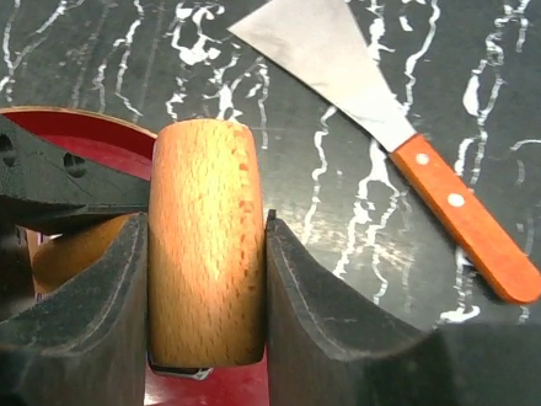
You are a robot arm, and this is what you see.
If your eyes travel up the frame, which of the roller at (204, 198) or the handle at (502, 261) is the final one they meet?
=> the roller
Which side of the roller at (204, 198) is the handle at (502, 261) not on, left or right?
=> left
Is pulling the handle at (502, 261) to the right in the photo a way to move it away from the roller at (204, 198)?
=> yes
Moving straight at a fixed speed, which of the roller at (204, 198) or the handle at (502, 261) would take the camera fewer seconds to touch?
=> the roller
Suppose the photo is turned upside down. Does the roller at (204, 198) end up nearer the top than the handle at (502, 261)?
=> no
